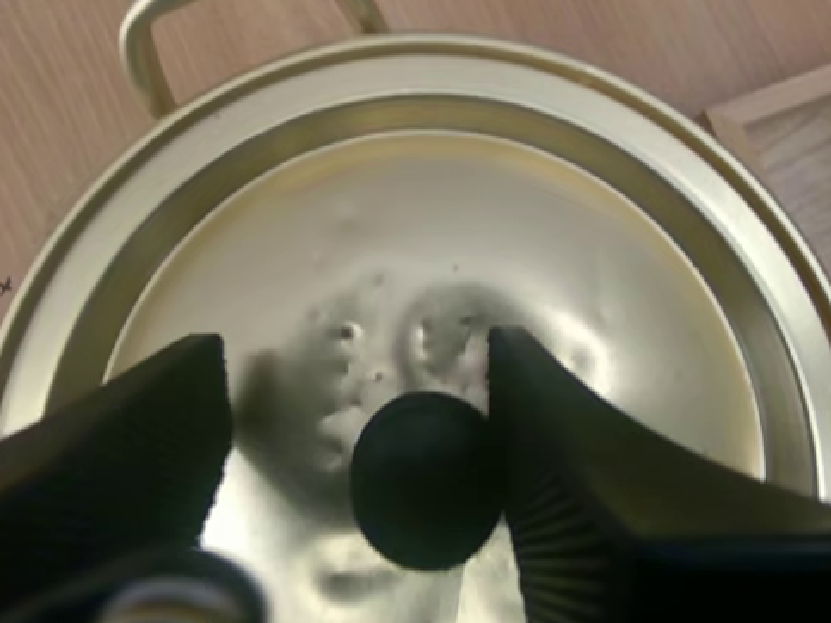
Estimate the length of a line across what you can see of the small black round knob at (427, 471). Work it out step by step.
True size ≈ 2.9 cm
Opposite edges: (427, 393), (427, 570)
Size in pixels = 570 − 393 = 177 px
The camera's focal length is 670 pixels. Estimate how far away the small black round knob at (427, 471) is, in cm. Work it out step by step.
Depth = focal length × true size ÷ size in pixels = 670 × 2.9 ÷ 177 = 11.0 cm
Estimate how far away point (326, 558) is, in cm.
12.1
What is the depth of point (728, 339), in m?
0.136
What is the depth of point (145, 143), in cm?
13.6
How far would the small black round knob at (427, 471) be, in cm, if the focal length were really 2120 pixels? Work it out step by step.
Depth = focal length × true size ÷ size in pixels = 2120 × 2.9 ÷ 177 = 34.7 cm
